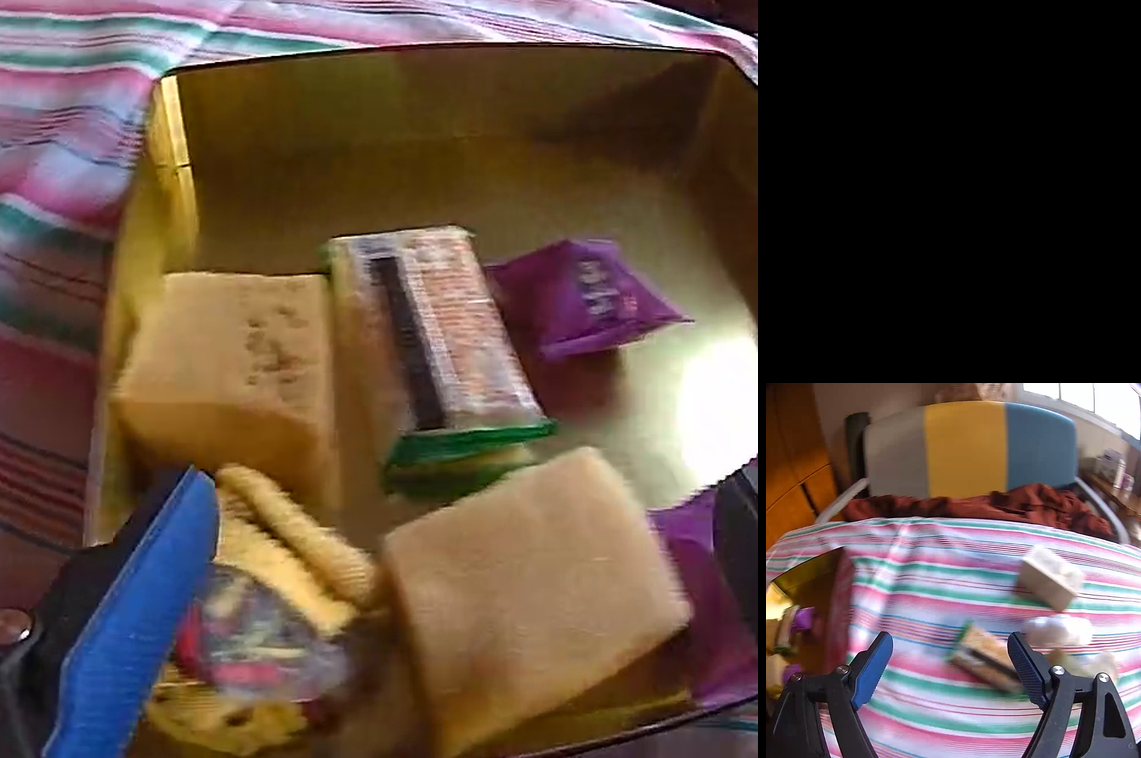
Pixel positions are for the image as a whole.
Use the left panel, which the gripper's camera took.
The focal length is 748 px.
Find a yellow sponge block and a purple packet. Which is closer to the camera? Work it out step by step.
Yellow sponge block: pixel (237, 378), depth ≈ 20.6 cm
Purple packet: pixel (582, 299), depth ≈ 25.1 cm
Depths: 20.6 < 25.1
Answer: yellow sponge block
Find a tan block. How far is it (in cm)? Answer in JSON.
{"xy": [536, 586], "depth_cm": 16.6}
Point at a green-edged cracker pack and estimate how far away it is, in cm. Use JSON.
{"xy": [438, 354], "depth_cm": 23.7}
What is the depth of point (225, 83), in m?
0.307
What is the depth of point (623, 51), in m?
0.340
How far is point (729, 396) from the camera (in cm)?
26.8
